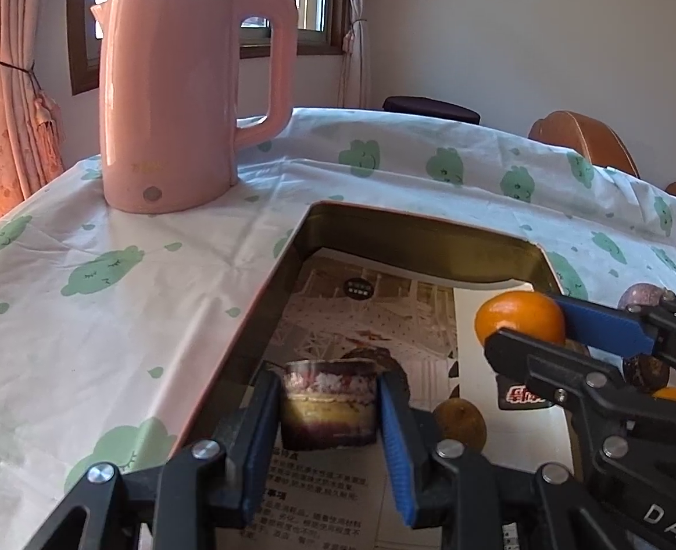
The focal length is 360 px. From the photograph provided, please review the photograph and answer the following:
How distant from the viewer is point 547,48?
1.719 meters

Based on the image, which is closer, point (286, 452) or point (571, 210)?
point (286, 452)

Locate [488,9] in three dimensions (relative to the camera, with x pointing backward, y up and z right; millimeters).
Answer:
(-1739, 1796, 1021)

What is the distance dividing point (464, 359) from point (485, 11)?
2.586 m

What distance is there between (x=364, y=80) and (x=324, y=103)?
33.9 centimetres

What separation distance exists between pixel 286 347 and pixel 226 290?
0.200 ft

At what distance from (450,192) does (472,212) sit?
0.040 metres

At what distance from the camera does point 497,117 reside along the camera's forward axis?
7.044ft

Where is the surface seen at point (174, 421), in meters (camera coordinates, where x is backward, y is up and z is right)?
(-0.137, -0.065, -0.073)

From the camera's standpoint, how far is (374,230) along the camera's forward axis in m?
0.224

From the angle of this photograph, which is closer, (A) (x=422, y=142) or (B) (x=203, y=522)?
(B) (x=203, y=522)

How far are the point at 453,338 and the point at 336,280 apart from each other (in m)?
0.080

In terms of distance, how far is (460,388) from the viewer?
0.541 ft

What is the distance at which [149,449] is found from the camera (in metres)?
0.123

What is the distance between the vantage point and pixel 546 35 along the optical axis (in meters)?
1.674

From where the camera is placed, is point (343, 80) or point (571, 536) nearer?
point (571, 536)

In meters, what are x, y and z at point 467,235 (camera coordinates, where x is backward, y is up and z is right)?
(-0.211, 0.025, 0.080)

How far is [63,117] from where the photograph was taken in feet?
2.180

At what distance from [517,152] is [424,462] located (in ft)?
1.388

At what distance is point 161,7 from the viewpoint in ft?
0.638

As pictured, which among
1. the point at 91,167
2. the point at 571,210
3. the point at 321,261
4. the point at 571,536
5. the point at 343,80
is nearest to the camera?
the point at 571,536

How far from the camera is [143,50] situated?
21.2 cm

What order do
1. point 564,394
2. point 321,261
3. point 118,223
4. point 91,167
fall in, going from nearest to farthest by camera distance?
point 564,394
point 321,261
point 118,223
point 91,167
